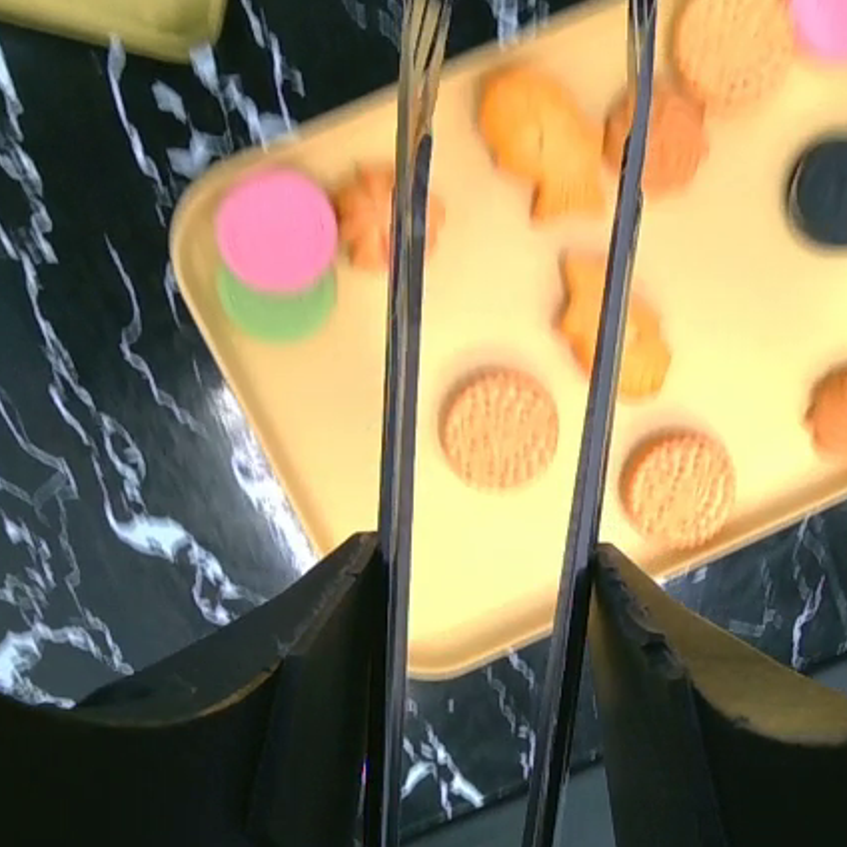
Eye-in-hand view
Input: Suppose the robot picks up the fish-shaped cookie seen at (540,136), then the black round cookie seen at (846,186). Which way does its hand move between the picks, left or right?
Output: Right.
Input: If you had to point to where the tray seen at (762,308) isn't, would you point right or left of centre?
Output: Left.
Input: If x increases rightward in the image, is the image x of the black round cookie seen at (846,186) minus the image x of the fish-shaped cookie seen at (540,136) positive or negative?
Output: Positive.
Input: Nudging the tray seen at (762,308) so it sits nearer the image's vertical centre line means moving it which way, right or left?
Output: Left.
